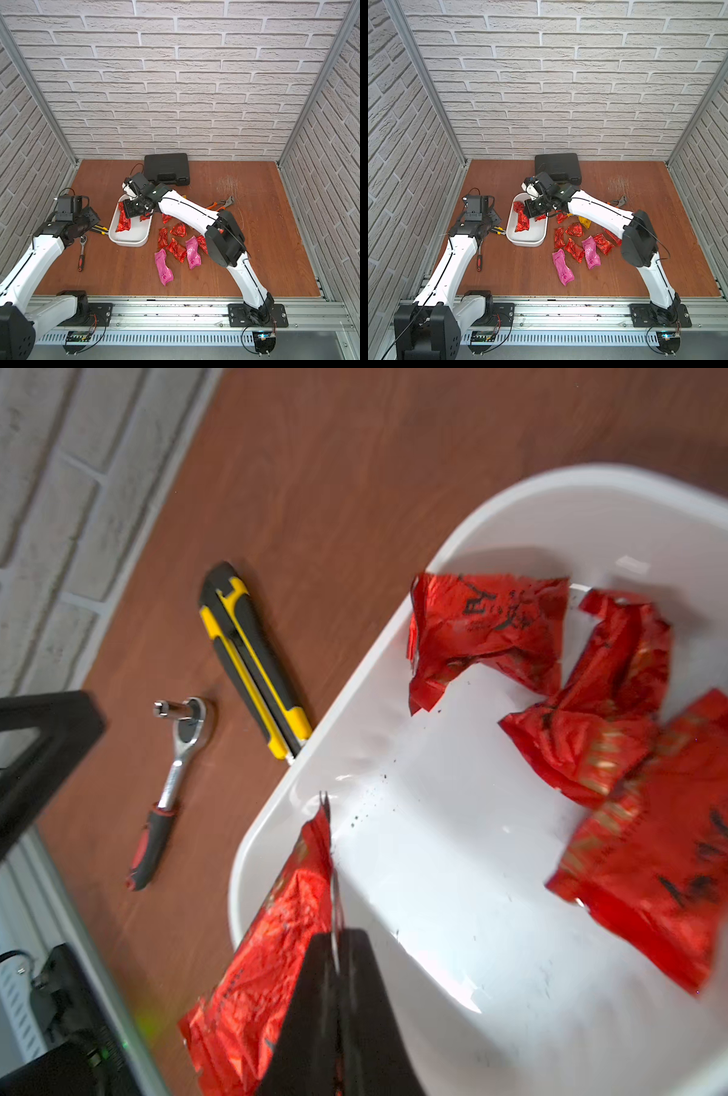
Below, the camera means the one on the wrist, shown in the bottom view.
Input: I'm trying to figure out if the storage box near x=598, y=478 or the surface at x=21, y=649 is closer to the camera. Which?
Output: storage box near x=598, y=478
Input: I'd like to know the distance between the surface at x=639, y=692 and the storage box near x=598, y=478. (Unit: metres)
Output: 0.077
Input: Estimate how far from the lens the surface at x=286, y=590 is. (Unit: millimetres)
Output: 275
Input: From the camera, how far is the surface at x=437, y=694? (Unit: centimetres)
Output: 17.7
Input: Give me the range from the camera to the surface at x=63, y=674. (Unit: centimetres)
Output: 43.5
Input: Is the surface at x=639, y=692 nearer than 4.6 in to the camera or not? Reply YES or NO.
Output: NO
